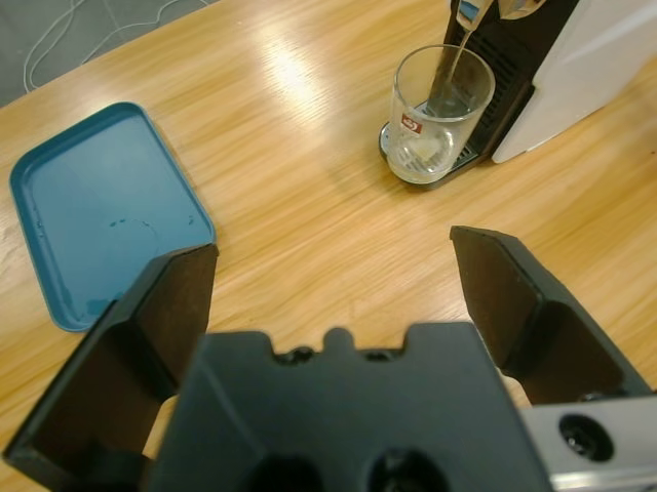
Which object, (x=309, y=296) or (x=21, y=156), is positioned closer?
(x=309, y=296)

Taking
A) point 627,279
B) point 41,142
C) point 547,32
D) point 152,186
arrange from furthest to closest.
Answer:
point 41,142 → point 152,186 → point 627,279 → point 547,32

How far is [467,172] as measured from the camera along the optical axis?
32.1 centimetres

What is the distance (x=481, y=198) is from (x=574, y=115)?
12.5 centimetres

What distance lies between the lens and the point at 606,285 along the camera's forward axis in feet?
0.910

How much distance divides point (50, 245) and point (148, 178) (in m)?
0.121

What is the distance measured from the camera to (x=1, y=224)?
12.76 inches

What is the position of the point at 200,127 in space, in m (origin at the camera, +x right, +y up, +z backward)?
(-0.157, 0.161, -0.354)

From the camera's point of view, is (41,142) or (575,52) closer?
(575,52)

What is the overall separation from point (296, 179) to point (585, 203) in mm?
296

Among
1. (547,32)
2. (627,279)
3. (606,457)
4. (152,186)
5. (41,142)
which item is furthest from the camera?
(41,142)

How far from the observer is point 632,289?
27.5 cm

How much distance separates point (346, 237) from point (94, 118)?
326 mm

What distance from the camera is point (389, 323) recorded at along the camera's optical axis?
0.276 metres

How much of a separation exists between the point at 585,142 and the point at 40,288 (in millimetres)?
579

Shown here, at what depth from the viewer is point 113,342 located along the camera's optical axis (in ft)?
0.230

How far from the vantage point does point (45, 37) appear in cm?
152.2

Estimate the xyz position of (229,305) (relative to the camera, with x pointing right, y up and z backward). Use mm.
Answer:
(-100, -38, -288)

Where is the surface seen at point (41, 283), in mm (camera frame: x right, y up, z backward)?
(-286, -17, -292)

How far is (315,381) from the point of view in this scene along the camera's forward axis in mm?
49

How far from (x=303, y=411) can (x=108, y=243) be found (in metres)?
0.354

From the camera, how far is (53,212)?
12.82 inches

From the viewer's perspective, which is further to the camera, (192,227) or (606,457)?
(192,227)
